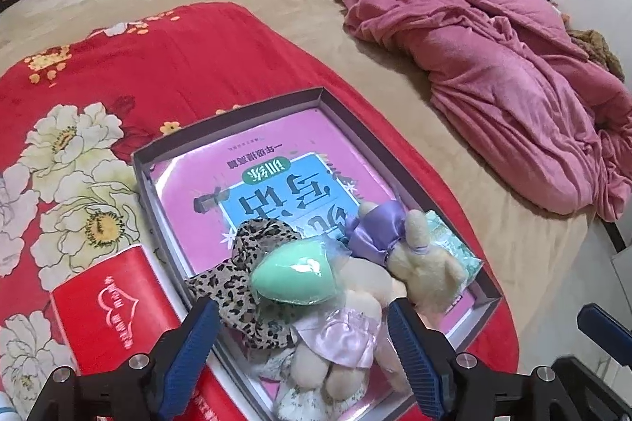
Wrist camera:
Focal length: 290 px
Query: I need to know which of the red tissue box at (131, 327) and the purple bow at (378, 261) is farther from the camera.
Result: Looks like the purple bow.
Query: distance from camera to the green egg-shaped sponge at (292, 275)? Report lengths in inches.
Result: The camera is 6.6 inches from the green egg-shaped sponge at (292, 275).
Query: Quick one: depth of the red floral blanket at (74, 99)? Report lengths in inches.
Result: It's roughly 11.1 inches from the lens.
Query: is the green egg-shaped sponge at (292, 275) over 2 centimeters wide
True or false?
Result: true
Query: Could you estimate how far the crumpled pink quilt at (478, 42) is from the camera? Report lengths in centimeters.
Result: Looks like 32.2 centimeters.
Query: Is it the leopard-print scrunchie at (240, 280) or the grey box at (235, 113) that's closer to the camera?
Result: The leopard-print scrunchie, I think.
